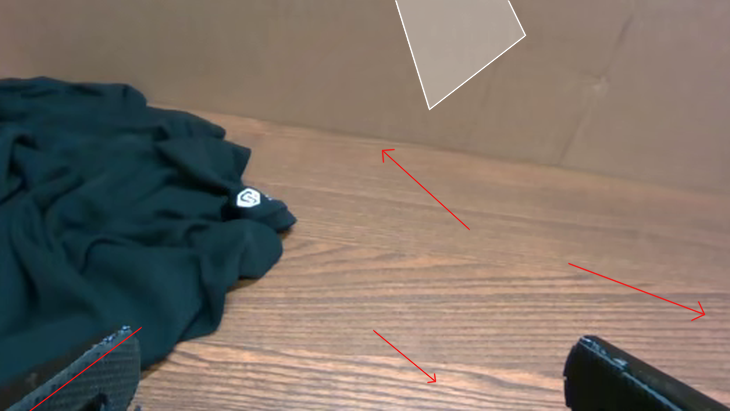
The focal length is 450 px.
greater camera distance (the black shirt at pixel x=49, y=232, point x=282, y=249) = point x=282, y=249
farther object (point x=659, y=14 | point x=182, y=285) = point x=659, y=14
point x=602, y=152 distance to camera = 26.0 inches
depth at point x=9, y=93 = 19.0 inches
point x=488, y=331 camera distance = 13.8 inches
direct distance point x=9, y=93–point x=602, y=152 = 30.0 inches
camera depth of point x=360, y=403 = 10.9 inches
